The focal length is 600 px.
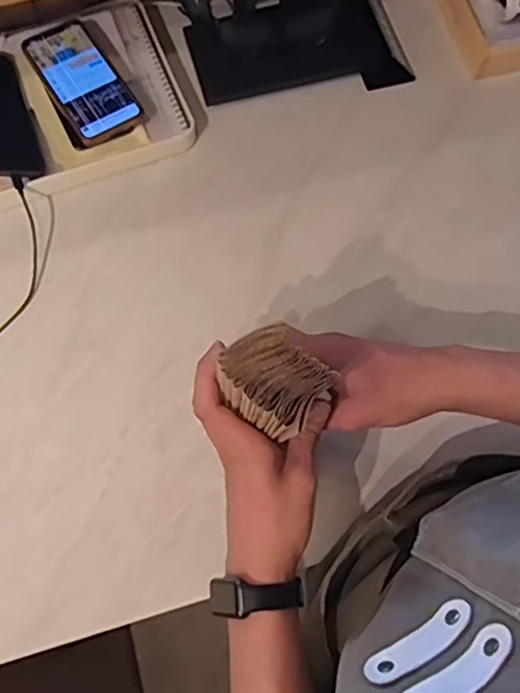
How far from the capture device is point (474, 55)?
0.72 m

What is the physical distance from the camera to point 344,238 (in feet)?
2.16

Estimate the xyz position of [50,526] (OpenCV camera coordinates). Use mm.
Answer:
(-194, 165, 536)

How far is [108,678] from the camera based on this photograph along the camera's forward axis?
120.5 centimetres

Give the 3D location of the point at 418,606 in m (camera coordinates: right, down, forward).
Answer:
(0.086, 0.144, 0.340)

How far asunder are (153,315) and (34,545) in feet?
0.80

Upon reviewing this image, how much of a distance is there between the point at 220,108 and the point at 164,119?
68mm

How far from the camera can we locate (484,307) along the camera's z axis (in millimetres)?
624

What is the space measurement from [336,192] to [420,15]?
0.901 feet

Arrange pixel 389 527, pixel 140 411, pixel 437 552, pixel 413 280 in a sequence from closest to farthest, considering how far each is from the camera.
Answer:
1. pixel 437 552
2. pixel 389 527
3. pixel 140 411
4. pixel 413 280

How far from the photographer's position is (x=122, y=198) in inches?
25.79

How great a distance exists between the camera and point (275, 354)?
1.288 feet

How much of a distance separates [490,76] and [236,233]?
1.178ft

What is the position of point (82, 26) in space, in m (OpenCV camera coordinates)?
(-0.211, -0.377, 0.684)

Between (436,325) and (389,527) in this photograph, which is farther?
(436,325)

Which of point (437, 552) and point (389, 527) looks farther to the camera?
point (389, 527)

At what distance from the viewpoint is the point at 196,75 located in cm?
70.9

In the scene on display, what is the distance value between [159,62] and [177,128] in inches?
3.84

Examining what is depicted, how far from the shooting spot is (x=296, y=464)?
42.9 cm

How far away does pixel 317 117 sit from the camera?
2.289ft

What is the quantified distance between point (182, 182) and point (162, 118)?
0.277 ft

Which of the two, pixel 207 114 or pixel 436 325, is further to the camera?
pixel 207 114

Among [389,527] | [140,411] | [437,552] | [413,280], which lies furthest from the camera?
[413,280]
